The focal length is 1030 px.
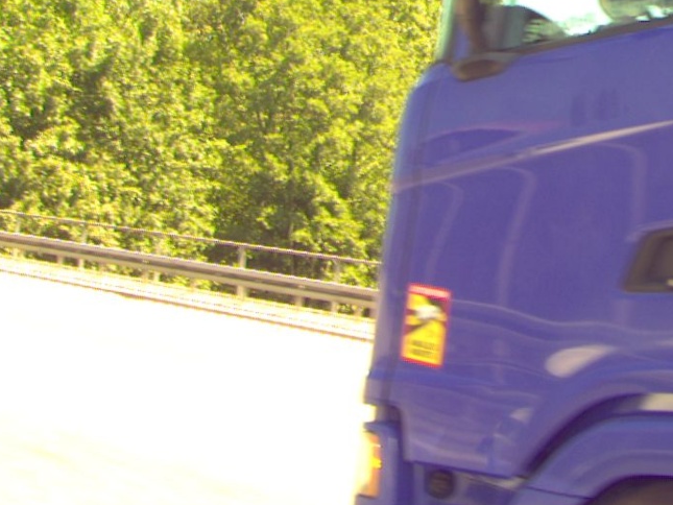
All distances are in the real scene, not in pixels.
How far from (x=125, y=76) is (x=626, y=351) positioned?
3293 centimetres

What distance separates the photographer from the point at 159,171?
33555 millimetres

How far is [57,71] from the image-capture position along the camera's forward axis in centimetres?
3208

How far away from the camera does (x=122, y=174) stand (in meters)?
32.2

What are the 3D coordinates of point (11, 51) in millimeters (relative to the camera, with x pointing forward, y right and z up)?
(32896, -9450, 5766)

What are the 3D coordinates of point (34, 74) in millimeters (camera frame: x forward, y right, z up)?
(31465, -8438, 4899)

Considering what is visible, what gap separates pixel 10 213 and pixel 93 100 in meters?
5.22

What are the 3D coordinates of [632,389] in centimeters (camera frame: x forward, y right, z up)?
(285, 85, -38)

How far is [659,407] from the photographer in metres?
2.80

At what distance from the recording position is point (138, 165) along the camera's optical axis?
109 ft

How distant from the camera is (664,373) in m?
2.81

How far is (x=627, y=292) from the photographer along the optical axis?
2.92 meters

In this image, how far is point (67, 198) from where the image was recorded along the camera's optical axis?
30528 mm

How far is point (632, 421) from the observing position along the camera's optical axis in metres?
2.88
